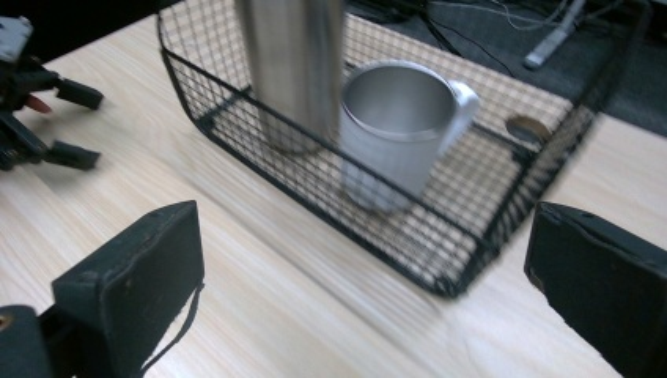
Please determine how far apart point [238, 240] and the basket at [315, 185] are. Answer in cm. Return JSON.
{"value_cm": 8.9}
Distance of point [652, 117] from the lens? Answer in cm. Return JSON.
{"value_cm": 134.7}
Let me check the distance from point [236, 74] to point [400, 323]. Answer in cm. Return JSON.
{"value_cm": 35.5}
